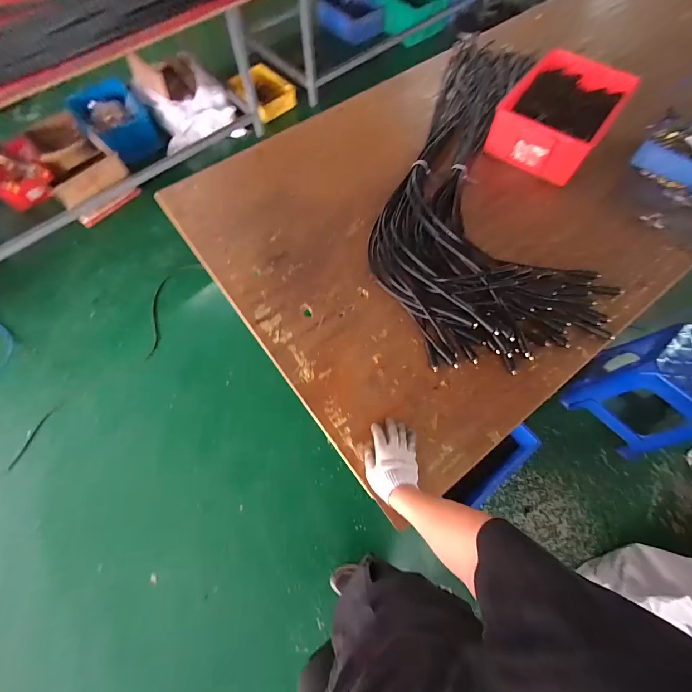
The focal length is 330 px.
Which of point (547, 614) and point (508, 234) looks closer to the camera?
point (547, 614)

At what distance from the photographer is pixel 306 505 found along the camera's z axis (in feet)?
4.527

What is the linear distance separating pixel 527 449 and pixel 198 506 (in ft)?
4.611

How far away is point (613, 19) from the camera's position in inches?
58.91

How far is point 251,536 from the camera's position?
4.432ft

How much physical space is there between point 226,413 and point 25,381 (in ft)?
3.361

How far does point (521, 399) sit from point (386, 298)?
419mm

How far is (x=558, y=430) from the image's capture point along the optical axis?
1.451 meters

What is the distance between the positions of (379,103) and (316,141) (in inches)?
11.78

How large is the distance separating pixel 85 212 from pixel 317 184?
60.99 inches

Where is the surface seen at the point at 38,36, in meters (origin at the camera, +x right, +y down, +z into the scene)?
(-1.172, -1.181, 1.263)

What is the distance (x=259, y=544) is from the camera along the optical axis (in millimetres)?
1338

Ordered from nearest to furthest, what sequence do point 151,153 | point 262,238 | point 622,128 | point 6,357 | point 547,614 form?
point 547,614
point 262,238
point 622,128
point 6,357
point 151,153

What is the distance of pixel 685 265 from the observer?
3.130 feet

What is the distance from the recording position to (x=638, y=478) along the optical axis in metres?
1.342

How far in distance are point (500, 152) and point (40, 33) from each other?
1.767 metres

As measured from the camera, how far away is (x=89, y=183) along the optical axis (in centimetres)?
179.1

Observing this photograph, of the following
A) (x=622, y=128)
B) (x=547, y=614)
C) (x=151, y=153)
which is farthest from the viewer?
(x=151, y=153)

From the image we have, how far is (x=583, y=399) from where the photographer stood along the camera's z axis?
57.95 inches

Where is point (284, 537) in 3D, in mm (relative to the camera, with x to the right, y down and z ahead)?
(-248, 774, 1336)

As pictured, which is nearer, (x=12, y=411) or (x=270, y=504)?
(x=270, y=504)

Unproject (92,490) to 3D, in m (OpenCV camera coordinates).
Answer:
(-1.106, 0.632, 1.447)

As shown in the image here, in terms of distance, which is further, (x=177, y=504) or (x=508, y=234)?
(x=177, y=504)
